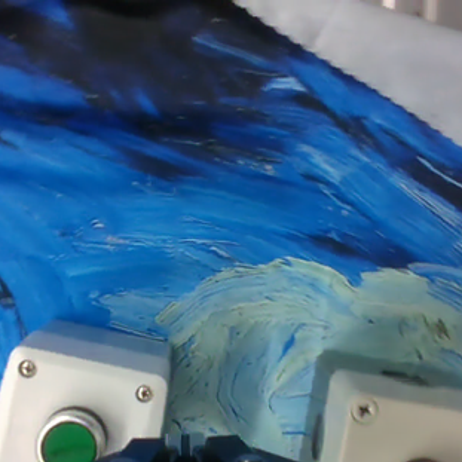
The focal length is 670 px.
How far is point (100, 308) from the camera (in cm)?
36.6
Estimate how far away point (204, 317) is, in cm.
36.6
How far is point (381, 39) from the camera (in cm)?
34.0
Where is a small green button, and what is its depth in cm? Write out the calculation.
Pixel: (69, 446)
Endpoints: (42, 457), (93, 436)
Apparent size = √((93 − 42)² + (457 − 436)²) = 55 px
Real size ≈ 2.3 cm
Depth = focal length × real size / apparent size = 670 × 2.3 / 55 = 28.0 cm
